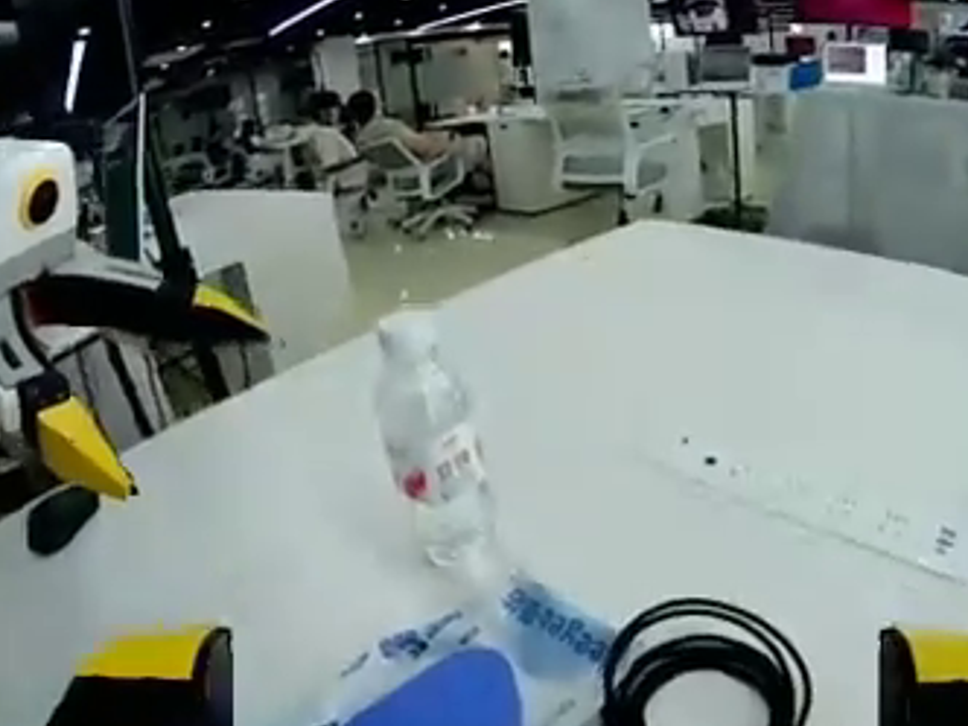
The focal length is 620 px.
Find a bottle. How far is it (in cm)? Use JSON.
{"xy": [435, 453], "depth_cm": 36.9}
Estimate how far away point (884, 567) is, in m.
0.356
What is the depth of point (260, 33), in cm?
495.4
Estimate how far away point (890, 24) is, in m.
2.390
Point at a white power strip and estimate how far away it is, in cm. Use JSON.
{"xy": [928, 540], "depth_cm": 36.7}
